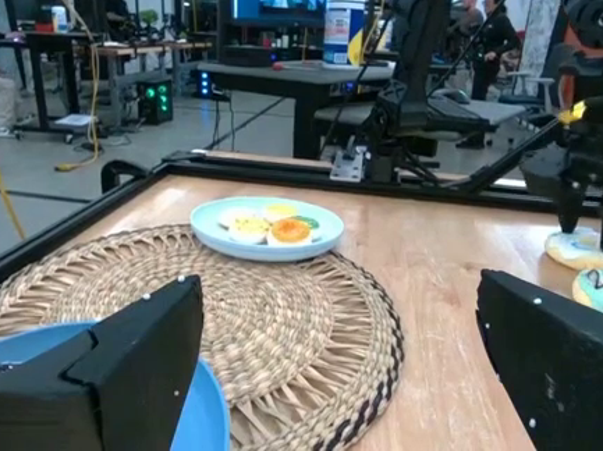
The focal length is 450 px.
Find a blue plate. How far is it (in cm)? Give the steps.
Pixel: (212, 234)
Edge pixels: (192, 229), (343, 229)
Apparent span = 343 - 192 = 151 px
Real span ~ 17.2 cm
Depth = focal length * real span / apparent span = 450 * 17.2 / 151 = 51.3 cm
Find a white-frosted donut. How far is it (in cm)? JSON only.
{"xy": [571, 248], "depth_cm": 52.6}
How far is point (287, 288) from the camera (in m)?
0.443
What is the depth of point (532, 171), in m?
0.494
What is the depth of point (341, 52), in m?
1.233
